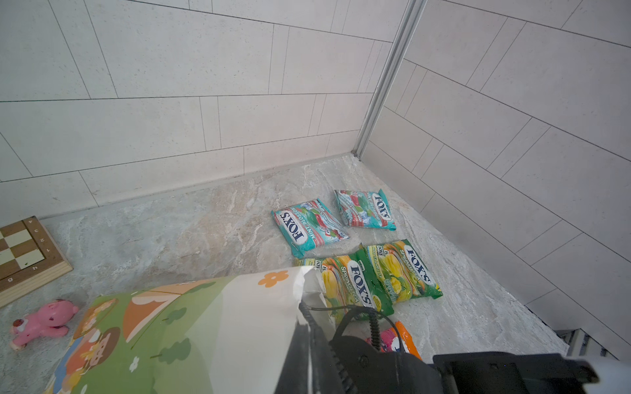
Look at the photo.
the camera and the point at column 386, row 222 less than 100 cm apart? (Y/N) Y.
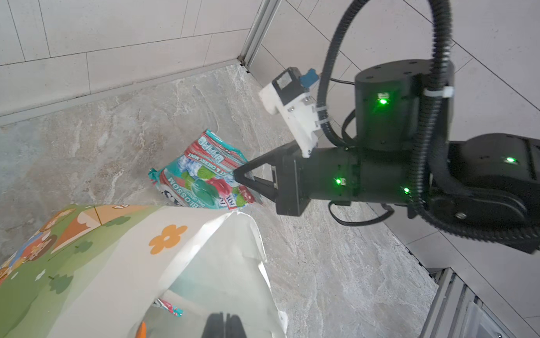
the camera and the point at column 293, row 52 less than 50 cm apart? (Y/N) N.
